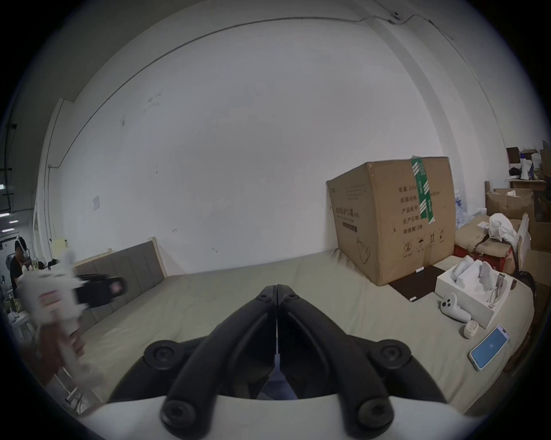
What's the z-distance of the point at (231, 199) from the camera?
approximately 115.4 cm
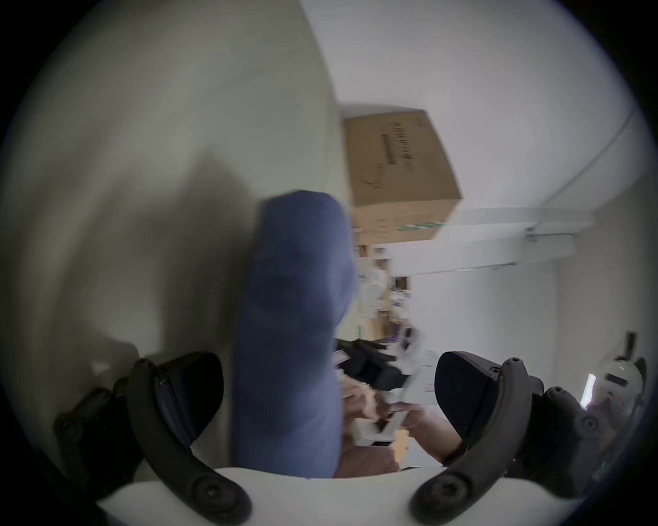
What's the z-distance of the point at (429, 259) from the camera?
approximately 288.3 cm
